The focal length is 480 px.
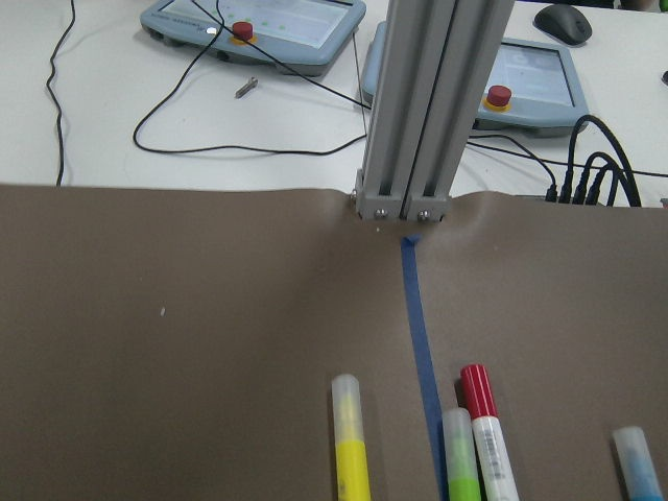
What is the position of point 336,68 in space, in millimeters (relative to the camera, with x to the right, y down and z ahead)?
(4, -286, 752)

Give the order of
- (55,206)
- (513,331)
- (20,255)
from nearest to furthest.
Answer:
(513,331) → (20,255) → (55,206)

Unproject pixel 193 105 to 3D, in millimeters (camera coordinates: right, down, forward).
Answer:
(-194, -203, 670)

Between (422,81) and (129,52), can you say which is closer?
(422,81)

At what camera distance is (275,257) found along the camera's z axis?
36.1cm

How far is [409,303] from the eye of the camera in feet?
1.115

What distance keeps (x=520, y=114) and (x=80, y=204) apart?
527 millimetres

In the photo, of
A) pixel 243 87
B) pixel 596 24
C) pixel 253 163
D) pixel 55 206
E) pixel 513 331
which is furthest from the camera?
pixel 596 24

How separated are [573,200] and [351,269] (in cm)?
30.0

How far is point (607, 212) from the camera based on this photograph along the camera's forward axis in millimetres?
412

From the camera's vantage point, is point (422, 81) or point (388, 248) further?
point (388, 248)

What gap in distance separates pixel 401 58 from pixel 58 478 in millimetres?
298

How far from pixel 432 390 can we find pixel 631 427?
4.69 inches

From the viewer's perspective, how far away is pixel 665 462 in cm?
27.5

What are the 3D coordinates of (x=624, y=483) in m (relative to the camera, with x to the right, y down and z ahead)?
(0.161, 0.129, 0.267)

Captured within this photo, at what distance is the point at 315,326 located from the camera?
0.324 m

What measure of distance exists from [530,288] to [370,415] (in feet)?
0.513

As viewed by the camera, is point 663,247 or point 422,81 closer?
point 422,81

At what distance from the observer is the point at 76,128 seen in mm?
626

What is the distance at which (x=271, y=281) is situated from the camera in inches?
13.64

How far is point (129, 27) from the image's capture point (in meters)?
0.807

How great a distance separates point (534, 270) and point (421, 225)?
3.60 inches

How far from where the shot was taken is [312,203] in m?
0.397
